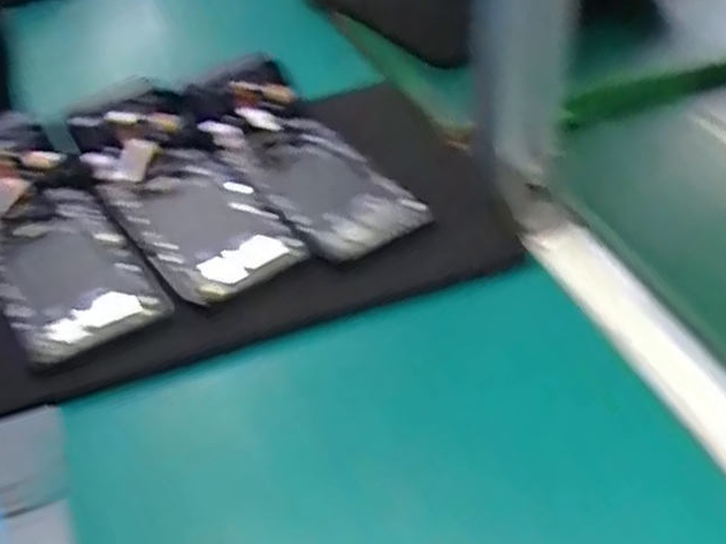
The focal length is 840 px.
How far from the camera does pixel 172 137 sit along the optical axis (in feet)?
1.989

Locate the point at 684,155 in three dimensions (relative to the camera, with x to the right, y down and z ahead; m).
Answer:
(0.466, -0.169, 1.227)

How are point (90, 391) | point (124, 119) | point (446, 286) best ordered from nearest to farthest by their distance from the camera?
point (90, 391) → point (446, 286) → point (124, 119)

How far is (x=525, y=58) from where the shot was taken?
0.502 metres

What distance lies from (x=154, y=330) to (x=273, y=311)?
7.0cm

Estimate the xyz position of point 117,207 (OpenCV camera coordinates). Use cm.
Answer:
(-16.8, -4.4, 57.2)

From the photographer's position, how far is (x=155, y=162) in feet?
1.931

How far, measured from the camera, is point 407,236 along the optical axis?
529 mm

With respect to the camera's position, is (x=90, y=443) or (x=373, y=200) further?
(x=373, y=200)

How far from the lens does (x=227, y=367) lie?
488 mm

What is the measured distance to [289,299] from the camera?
1.654 feet

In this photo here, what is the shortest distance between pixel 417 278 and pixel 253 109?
197 mm

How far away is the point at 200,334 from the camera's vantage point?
1.590ft

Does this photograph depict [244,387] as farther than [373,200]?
No

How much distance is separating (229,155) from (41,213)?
0.134 m

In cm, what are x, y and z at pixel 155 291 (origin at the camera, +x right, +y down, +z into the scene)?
(-12.6, 1.2, 50.9)

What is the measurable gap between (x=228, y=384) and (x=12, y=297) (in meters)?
0.144

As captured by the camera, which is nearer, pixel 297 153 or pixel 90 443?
pixel 90 443

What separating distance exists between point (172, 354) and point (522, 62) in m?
0.270

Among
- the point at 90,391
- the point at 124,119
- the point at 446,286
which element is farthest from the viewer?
the point at 124,119

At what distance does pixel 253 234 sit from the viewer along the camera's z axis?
523 mm

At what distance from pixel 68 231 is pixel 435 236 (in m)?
0.243

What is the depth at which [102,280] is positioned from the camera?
0.510m
